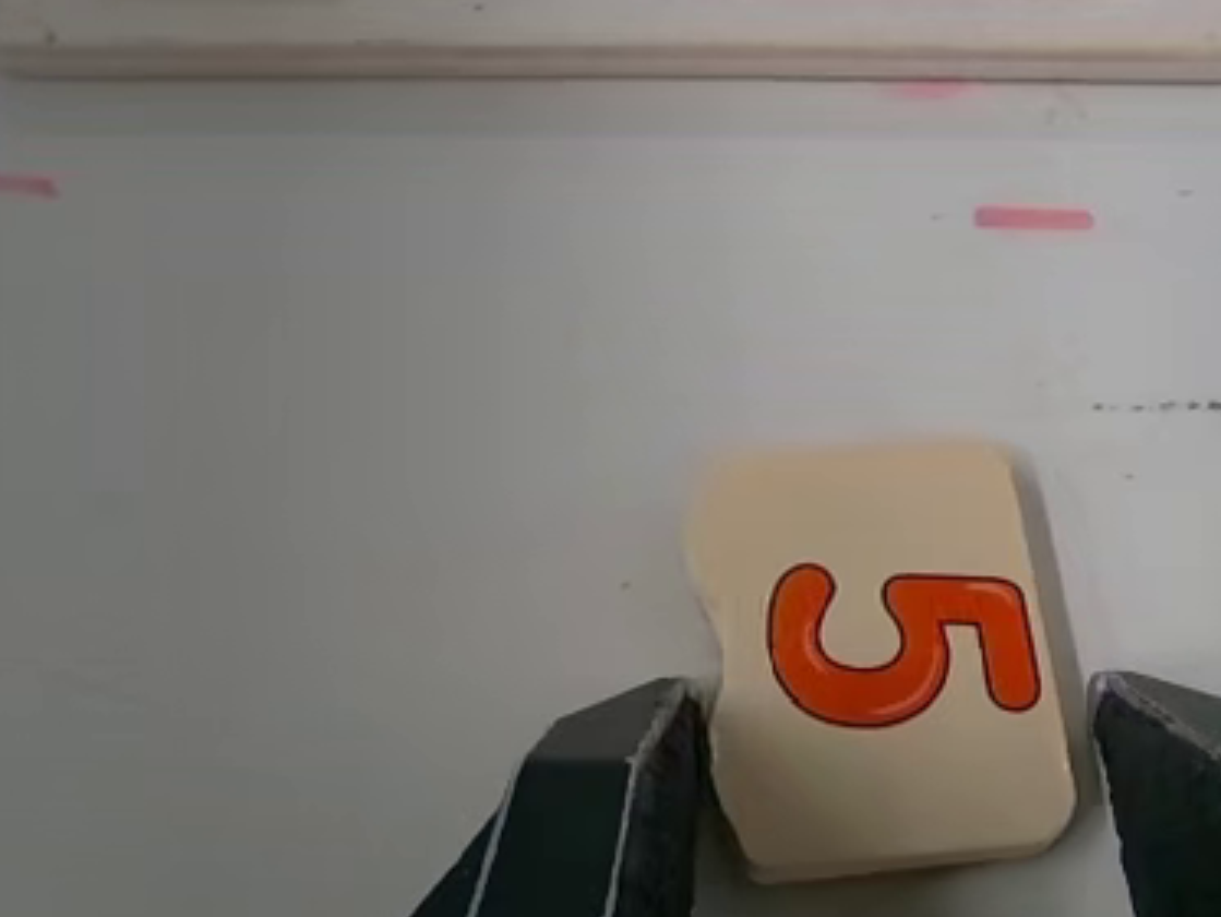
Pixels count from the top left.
For my lab report, what is the width of the loose tile?
2.6 cm

distance from camera to the loose tile?
10.3 cm

